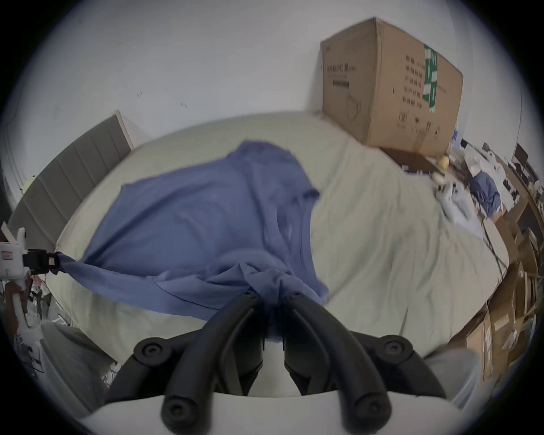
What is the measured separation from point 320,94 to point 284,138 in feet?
2.103

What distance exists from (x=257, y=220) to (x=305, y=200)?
97 mm

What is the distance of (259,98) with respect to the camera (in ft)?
2.756

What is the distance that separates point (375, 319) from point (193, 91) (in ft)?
4.250

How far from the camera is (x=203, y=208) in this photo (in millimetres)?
293

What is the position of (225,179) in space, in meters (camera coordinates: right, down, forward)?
(-0.105, -0.088, 0.351)

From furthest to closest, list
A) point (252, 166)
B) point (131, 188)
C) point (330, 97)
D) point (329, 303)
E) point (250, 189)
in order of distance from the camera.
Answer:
point (330, 97)
point (131, 188)
point (252, 166)
point (250, 189)
point (329, 303)

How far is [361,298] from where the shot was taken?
17.8 centimetres

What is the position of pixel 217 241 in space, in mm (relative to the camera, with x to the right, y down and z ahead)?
(-86, 37, 244)

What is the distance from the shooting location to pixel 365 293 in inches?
7.15

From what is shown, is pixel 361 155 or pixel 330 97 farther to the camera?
pixel 330 97

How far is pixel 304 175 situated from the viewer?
1.137ft

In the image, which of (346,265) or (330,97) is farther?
(330,97)

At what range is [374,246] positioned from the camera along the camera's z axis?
228mm

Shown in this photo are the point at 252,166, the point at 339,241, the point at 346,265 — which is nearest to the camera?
the point at 346,265

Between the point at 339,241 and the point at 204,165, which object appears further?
the point at 204,165

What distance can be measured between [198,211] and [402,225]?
398mm

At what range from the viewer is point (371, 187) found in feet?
1.059

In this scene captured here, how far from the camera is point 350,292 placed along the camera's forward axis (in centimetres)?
18.7

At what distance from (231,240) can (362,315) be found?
0.218 meters

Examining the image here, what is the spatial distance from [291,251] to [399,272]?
0.179m

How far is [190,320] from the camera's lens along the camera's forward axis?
16.8 cm

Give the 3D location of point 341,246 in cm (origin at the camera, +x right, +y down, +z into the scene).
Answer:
(10.9, 4.4, 23.6)
